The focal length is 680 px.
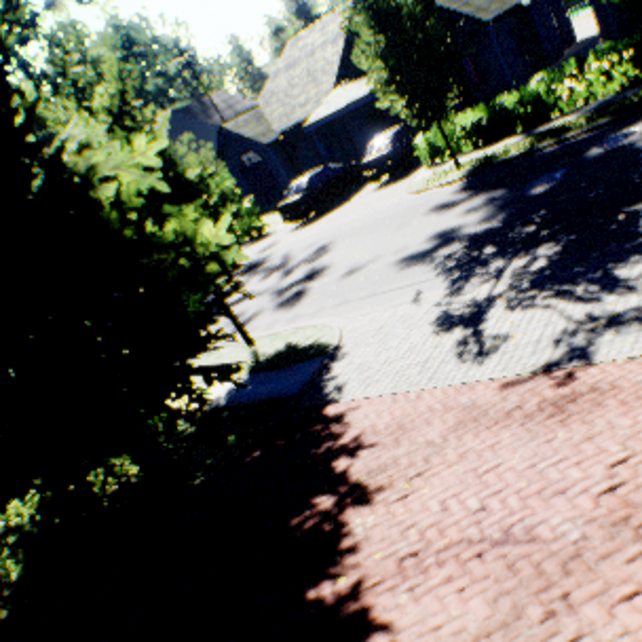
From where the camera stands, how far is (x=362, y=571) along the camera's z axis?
6.49m

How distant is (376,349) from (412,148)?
19.0 metres

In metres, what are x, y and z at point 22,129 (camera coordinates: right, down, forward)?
(-3.89, -2.53, 10.46)

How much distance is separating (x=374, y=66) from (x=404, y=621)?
2047 cm

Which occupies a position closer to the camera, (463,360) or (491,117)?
(463,360)

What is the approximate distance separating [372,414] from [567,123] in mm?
14732

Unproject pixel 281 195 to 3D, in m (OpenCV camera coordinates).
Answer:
(-2.06, -7.81, 45.05)

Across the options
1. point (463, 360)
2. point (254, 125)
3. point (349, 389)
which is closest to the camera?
point (463, 360)

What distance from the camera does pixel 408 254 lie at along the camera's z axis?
17.5m

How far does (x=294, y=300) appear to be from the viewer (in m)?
19.6

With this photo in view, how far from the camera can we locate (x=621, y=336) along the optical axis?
8.32 meters

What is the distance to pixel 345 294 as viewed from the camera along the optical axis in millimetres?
17335

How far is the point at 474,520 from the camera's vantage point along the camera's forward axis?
20.7ft

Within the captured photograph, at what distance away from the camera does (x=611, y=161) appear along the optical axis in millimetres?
15319

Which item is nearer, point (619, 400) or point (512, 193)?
point (619, 400)

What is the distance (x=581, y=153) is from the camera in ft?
57.0

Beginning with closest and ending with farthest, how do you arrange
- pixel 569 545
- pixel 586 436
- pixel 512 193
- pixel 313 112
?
pixel 569 545, pixel 586 436, pixel 512 193, pixel 313 112

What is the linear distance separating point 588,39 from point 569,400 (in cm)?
3692

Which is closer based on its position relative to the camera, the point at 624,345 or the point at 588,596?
the point at 588,596

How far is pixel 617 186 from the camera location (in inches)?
532

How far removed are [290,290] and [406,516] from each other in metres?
14.4

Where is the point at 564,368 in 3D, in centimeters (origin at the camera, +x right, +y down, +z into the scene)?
(325, 63, 854)

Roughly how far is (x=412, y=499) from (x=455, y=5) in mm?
31618
